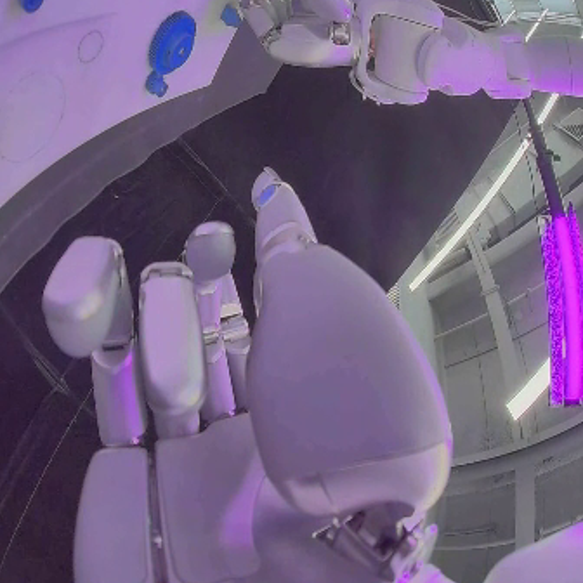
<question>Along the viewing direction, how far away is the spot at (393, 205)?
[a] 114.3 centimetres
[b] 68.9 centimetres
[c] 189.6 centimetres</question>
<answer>[a] 114.3 centimetres</answer>
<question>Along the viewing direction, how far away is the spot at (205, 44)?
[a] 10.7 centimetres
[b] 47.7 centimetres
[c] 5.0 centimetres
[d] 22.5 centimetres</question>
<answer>[d] 22.5 centimetres</answer>
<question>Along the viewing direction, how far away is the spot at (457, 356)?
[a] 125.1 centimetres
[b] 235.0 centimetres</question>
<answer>[b] 235.0 centimetres</answer>
